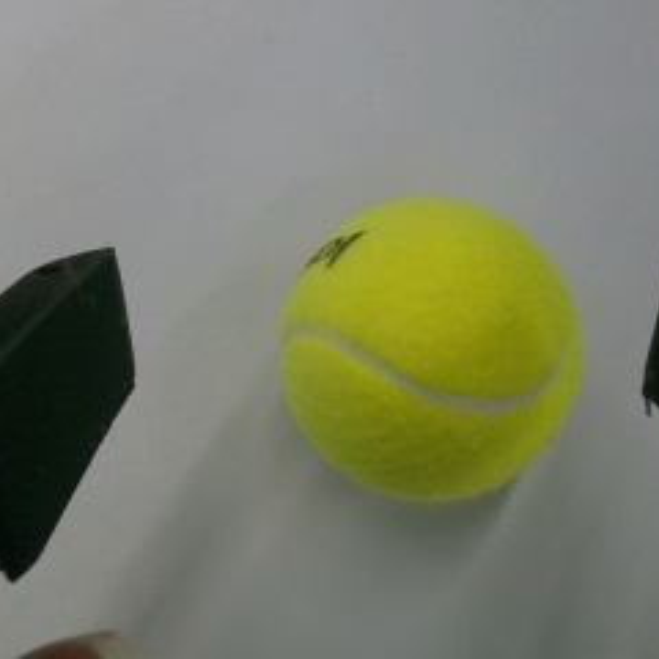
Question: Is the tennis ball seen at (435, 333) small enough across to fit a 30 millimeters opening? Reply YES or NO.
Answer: NO.

